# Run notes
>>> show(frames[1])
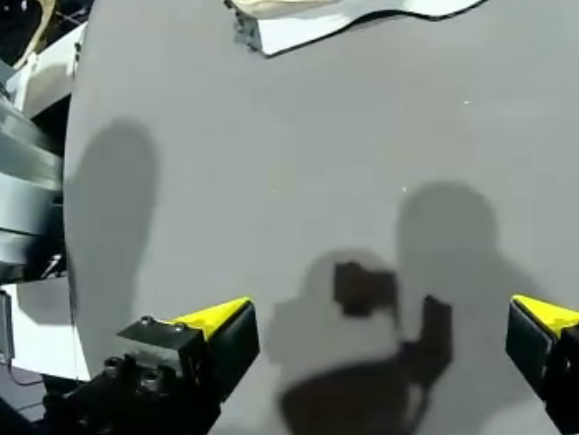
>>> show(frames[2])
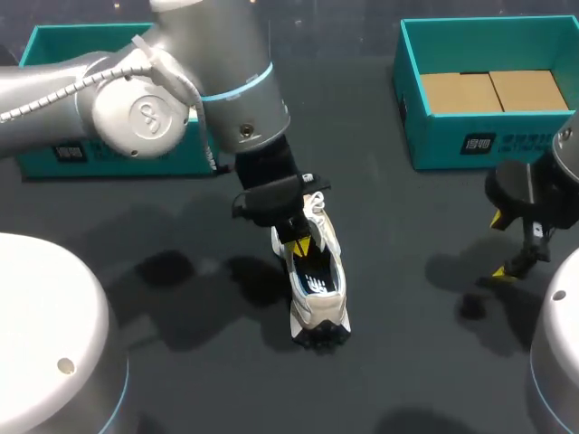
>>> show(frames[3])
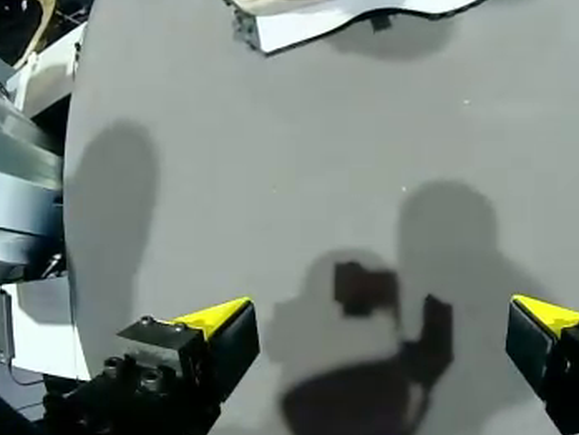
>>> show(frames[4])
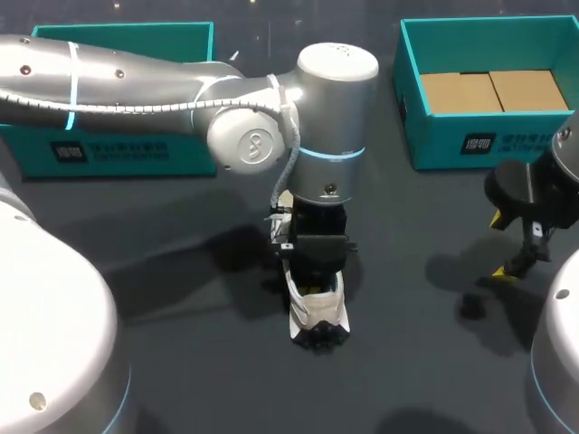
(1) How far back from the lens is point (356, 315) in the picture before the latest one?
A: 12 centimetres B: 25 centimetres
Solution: B
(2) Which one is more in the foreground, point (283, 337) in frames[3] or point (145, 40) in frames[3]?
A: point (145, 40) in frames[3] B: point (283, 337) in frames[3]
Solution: B
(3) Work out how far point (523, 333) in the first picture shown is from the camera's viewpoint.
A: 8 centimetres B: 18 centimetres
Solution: A
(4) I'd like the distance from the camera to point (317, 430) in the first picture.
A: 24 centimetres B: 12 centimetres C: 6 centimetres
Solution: A
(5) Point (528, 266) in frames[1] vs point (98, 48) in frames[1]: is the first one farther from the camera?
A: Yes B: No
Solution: B
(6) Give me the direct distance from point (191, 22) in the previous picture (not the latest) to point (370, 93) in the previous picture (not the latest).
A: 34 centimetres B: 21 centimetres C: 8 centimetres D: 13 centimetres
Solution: B
